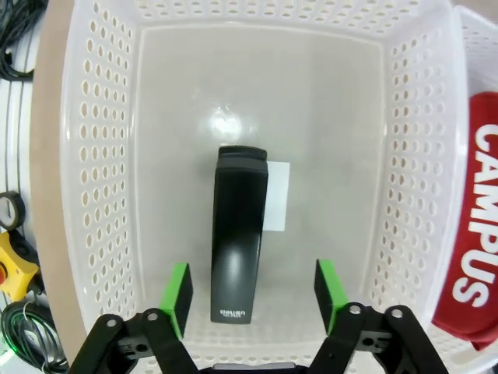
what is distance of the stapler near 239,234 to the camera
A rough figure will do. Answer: I'd say 15 centimetres.
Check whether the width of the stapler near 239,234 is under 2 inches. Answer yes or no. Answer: Yes
